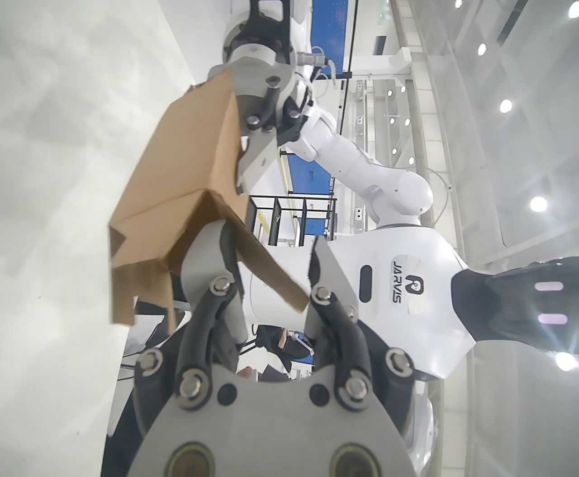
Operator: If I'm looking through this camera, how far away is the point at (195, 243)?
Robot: 105 millimeters
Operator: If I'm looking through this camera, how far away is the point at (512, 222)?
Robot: 3081 millimeters
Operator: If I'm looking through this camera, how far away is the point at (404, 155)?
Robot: 4993 millimeters
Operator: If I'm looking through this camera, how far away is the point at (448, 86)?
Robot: 4082 millimeters
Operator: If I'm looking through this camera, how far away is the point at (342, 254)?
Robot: 454 millimeters
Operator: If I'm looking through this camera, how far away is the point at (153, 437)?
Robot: 49 millimeters
